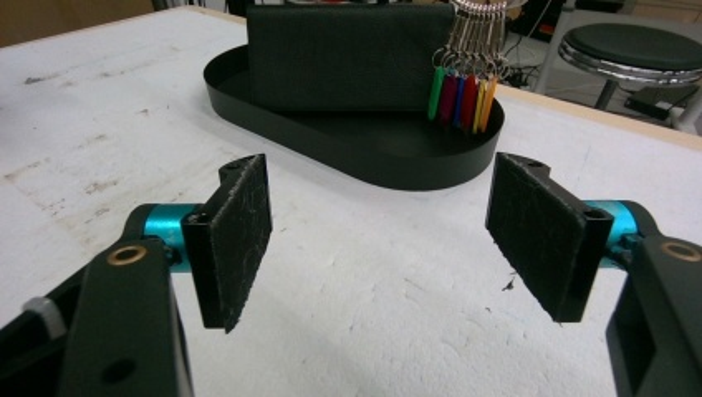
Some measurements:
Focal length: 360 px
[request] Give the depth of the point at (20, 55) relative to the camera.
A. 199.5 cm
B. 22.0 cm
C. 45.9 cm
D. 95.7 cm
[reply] C
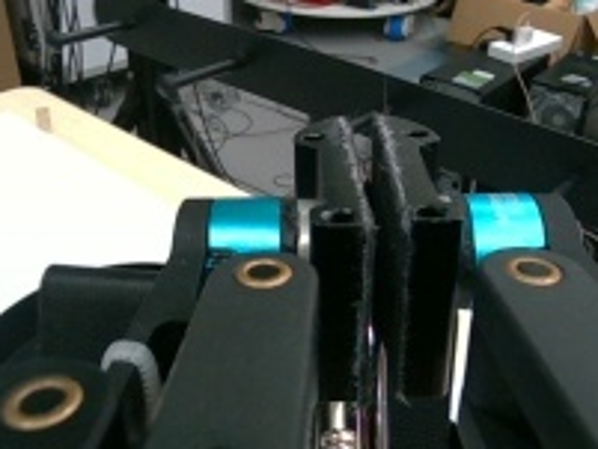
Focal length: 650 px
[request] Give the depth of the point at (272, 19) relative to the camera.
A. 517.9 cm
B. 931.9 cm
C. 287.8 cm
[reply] C
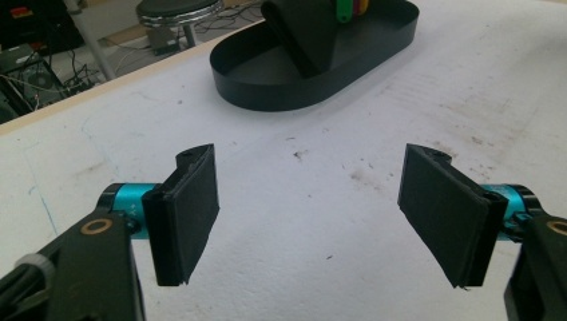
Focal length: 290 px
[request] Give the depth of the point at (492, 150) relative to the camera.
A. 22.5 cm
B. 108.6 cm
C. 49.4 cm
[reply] A
